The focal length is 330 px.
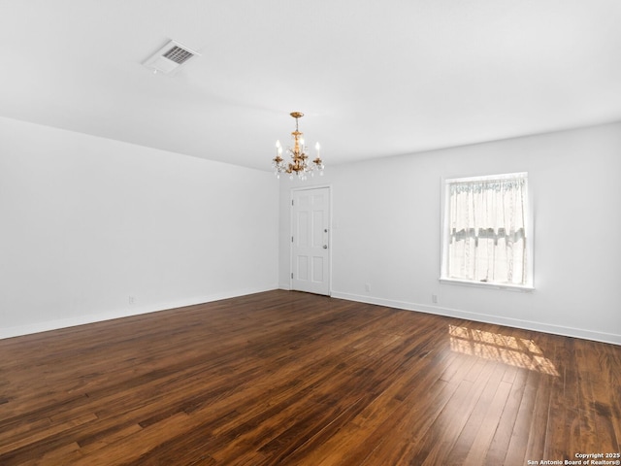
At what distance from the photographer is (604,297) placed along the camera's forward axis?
12.9ft

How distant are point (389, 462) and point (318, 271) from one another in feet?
16.2

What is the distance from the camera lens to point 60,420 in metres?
2.23

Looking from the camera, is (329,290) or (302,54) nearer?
(302,54)

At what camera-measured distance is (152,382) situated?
9.25 ft

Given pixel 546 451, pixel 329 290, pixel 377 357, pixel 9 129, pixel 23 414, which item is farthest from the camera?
pixel 329 290

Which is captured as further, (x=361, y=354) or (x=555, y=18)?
(x=361, y=354)

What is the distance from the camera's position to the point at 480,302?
4781 mm

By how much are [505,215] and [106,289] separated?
229 inches

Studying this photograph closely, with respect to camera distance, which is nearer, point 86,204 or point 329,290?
point 86,204

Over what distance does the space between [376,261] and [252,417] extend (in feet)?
13.1

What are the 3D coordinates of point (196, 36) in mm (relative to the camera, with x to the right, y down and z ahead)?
(-765, -1318, 2191)

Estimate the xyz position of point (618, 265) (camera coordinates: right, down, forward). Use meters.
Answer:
(3.61, 0.38, 3.83)

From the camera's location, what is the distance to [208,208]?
6.05 m

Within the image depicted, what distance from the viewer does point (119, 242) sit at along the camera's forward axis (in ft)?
16.1

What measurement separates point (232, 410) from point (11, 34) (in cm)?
299

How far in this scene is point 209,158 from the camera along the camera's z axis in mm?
5980

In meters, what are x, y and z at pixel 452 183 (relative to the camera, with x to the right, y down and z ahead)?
(2.22, -0.77, 5.11)

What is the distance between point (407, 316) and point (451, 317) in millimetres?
657

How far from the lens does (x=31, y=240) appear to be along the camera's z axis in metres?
4.12

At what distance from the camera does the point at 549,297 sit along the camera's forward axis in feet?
14.0

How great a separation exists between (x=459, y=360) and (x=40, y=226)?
17.1ft

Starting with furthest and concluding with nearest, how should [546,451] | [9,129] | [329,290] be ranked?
[329,290] > [9,129] > [546,451]
